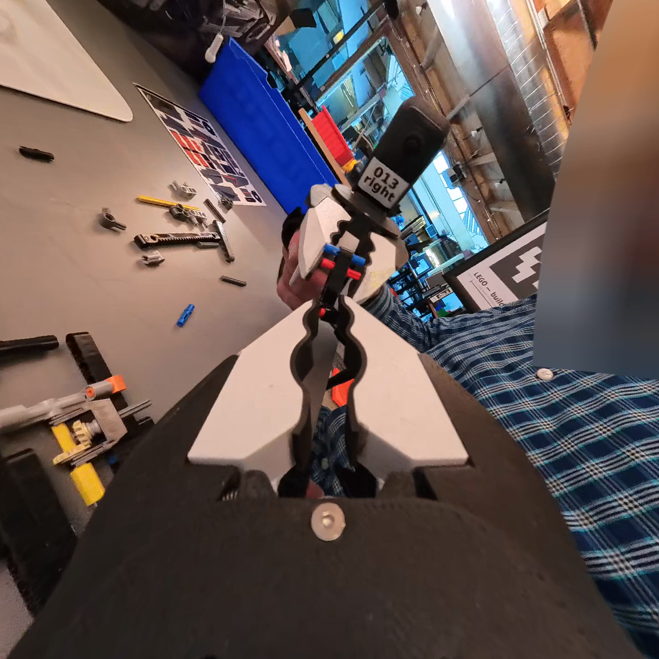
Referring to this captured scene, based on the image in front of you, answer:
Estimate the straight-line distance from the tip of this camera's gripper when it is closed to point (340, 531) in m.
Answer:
0.115

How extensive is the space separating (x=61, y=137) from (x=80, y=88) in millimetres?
82

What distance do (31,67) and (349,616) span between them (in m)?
0.374

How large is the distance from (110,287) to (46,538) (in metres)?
0.137

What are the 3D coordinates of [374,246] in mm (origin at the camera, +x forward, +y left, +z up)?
(199, -32, 59)

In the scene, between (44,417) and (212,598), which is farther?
(44,417)

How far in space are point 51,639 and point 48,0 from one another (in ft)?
1.622

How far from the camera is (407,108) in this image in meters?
0.205

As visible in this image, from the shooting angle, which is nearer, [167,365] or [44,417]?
[44,417]

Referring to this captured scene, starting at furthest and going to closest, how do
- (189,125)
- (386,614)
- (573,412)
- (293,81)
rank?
1. (293,81)
2. (189,125)
3. (573,412)
4. (386,614)

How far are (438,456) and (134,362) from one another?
179 millimetres

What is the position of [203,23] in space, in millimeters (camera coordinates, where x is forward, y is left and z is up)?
(435, 198, 482)

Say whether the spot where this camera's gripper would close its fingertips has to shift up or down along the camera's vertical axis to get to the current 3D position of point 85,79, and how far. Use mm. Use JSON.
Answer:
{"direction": "up", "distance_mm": 215}

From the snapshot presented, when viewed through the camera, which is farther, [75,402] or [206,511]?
[75,402]

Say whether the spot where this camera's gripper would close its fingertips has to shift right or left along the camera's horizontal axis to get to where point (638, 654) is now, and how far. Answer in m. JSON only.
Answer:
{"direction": "right", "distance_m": 0.044}

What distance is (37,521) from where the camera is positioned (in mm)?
101

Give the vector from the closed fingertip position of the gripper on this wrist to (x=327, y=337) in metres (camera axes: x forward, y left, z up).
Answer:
(0.279, 0.003, -0.028)

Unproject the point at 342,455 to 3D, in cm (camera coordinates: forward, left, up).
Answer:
(23.1, -1.1, -10.5)

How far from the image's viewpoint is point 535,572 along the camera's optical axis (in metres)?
0.043

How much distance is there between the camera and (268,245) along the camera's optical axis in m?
0.419

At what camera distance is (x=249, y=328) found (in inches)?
11.02

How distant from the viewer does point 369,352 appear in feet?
0.310

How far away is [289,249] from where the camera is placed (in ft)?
0.816

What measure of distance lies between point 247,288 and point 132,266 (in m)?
0.122

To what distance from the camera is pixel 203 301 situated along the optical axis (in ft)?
0.801

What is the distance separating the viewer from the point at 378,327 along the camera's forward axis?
0.108m

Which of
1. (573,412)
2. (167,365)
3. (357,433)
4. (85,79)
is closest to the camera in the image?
(357,433)
